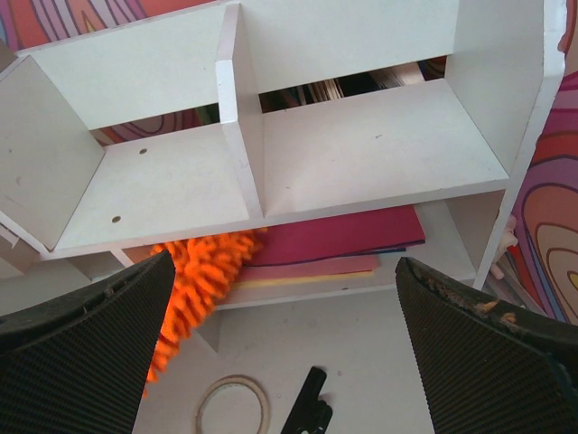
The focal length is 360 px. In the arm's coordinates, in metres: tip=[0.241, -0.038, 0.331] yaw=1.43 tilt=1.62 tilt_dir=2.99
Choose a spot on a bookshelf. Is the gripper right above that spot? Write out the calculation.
Bookshelf: at (444, 146)
Spot straight below the gripper: (314, 342)
Offset right in the picture ≈ 0.113 m
Offset up in the picture ≈ 0.149 m
Picture right, in the arm's axes = (cos(yaw), sin(yaw)) = (cos(1.43), sin(1.43)) = (0.140, 0.990)
Picture up, in the arm's axes = (-sin(yaw), cos(yaw)) = (-0.990, 0.140)
Move = offset right × picture right + offset up × picture up = 0.113 × (0.140, 0.990) + 0.149 × (-0.990, 0.140) = (-0.132, 0.133) m
Target = tip + move = (0.241, -0.038) + (-0.132, 0.133) = (0.109, 0.095) m
Length of the move = √((-0.132)² + 0.133²) = 0.187 m
Lined up (within 0.02 m)? 0.187 ≥ 0.02, so no
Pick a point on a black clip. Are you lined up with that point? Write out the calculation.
Black clip: at (310, 416)
Spot straight below the gripper: (314, 342)
Offset right in the picture ≈ -0.041 m
Offset up in the picture ≈ 0.020 m, ignoring height (the point only appears below the landing spot because of the viewpoint)
Picture right, in the arm's axes = (cos(yaw), sin(yaw)) = (cos(1.43), sin(1.43)) = (0.140, 0.990)
Picture up, in the arm's axes = (-sin(yaw), cos(yaw)) = (-0.990, 0.140)
Move = offset right × picture right + offset up × picture up = -0.041 × (0.140, 0.990) + 0.020 × (-0.990, 0.140) = (-0.026, -0.038) m
Target = tip + move = (0.241, -0.038) + (-0.026, -0.038) = (0.215, -0.076) m
Length of the move = √((-0.026)² + (-0.038)²) = 0.046 m
Lined up (within 0.02 m)? 0.046 ≥ 0.02, so no
